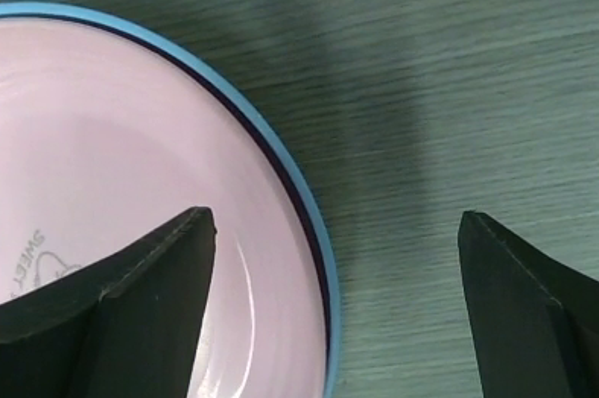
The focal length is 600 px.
Camera view: the pink plate seen at <26, 146> left or right of the gripper?
Left.
which way to nudge the arm for the light blue plate seen at <2, 9>, left or right
Left.
